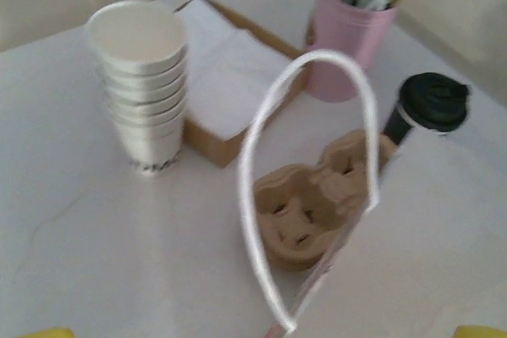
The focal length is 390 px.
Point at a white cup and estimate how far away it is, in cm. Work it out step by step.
Pixel: (136, 35)
Edges: (87, 37), (185, 37)
Span in the image = 185 - 87 = 98 px
Physical span ≈ 8.5 cm
Depth = focal length × physical span / span in the image = 390 × 8.5 / 98 = 33.8 cm
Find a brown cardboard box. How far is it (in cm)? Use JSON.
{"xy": [220, 151], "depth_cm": 48.6}
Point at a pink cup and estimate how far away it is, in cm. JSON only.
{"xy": [349, 30], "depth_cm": 49.6}
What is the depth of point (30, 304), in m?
0.398
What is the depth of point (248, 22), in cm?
59.0
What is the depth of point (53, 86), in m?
0.542
